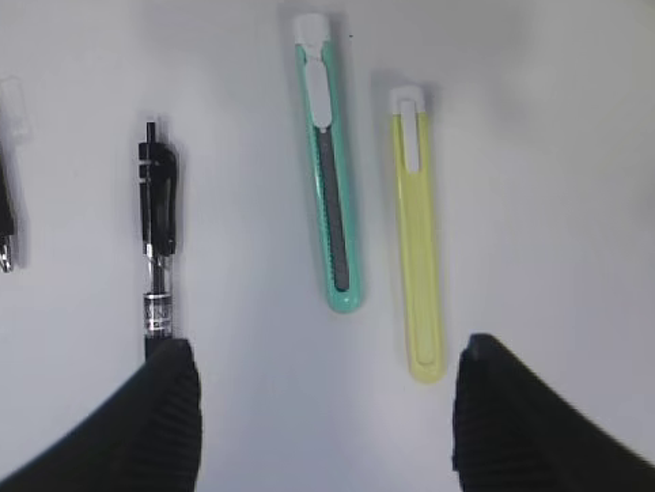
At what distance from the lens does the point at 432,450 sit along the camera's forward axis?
0.990ft

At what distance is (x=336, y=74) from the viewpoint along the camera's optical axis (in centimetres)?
28.8

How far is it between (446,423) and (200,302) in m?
0.122

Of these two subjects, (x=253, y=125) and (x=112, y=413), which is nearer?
(x=112, y=413)

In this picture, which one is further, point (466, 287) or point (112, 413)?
point (466, 287)

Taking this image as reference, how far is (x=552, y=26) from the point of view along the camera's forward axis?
0.921 feet

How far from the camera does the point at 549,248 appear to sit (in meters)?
0.290

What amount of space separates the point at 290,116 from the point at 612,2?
0.144 metres

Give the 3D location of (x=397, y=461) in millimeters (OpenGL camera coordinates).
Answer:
(31, -96, -303)

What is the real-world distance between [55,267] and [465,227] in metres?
0.185

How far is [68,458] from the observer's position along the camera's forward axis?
81 millimetres

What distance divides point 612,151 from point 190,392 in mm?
234

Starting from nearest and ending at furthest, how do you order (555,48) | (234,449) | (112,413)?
1. (112,413)
2. (555,48)
3. (234,449)

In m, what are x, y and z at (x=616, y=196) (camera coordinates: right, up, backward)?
(0.124, 0.021, -0.286)

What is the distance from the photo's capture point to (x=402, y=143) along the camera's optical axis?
0.278 m

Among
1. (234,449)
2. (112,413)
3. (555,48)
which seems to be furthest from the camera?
(234,449)

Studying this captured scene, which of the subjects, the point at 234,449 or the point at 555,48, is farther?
the point at 234,449

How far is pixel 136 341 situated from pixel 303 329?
76mm

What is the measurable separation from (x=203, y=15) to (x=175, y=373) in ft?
0.738

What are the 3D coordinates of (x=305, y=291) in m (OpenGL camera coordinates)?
(-0.010, -0.020, -0.298)

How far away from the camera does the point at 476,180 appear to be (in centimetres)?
28.9

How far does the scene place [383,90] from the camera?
28.8 cm

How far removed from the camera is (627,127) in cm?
28.3
